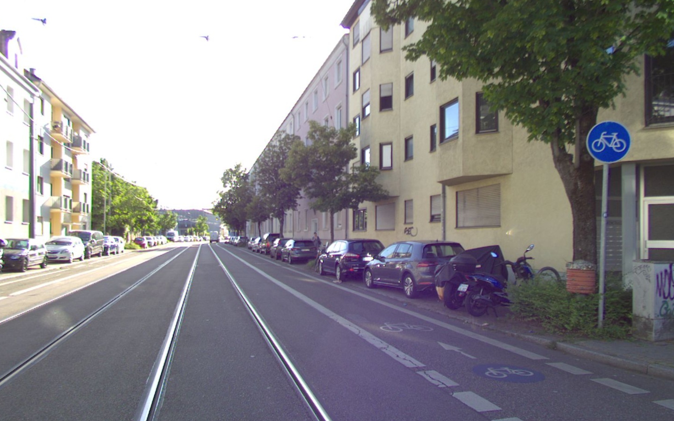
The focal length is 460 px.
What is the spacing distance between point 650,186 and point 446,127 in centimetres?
677

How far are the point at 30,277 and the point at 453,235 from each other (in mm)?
17191

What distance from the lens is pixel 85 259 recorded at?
29.9 meters

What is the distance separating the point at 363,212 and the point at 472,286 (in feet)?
57.6

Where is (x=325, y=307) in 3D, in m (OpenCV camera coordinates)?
(-0.25, 2.07, 10.19)

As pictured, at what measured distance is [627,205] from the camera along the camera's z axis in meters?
11.9

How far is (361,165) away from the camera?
2356 cm

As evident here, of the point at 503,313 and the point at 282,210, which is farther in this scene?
the point at 282,210

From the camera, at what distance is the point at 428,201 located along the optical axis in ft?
61.3

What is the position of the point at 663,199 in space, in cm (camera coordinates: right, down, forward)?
(783, -26, 1172)

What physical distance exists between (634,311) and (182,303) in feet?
28.5

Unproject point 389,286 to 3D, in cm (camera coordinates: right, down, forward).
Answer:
(145, 208, 1312)

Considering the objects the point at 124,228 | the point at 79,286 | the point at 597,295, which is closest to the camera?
the point at 597,295

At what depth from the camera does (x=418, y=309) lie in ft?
34.3

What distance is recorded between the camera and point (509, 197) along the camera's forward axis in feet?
45.6

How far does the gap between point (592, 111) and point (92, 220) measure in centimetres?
5557

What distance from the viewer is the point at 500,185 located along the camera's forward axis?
1432 centimetres

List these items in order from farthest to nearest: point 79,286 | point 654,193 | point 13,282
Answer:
point 13,282
point 79,286
point 654,193

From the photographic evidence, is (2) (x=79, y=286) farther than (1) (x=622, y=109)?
Yes

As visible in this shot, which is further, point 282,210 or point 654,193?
point 282,210

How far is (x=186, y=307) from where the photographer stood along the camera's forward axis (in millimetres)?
9908

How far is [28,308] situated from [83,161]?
38947 mm

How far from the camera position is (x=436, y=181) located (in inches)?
631
